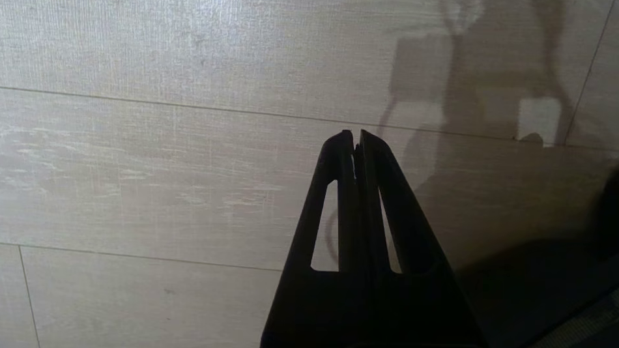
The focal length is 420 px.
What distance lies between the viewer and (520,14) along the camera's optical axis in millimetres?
391

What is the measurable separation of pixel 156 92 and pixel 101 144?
89mm

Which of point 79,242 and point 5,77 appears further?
point 79,242

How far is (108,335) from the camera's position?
580 millimetres

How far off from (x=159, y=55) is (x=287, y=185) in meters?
0.188

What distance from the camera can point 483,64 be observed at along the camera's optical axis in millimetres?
412

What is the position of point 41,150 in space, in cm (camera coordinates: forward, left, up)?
(46.9, 29.5, 2.6)

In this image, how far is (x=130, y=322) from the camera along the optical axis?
0.570 metres

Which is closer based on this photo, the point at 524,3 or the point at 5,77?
the point at 524,3

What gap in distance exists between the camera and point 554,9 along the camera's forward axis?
15.29 inches

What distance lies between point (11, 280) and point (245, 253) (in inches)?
12.21

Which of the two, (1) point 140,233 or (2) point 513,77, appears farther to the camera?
(1) point 140,233

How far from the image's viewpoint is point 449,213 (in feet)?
1.581

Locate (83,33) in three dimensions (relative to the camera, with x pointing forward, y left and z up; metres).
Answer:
(0.414, 0.221, 0.138)

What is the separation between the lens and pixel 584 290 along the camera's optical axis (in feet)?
0.994

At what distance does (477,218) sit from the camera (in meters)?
0.483

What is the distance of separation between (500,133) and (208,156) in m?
0.313

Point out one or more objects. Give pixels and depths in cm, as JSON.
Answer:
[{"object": "floor", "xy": [94, 171], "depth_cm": 47.6}]
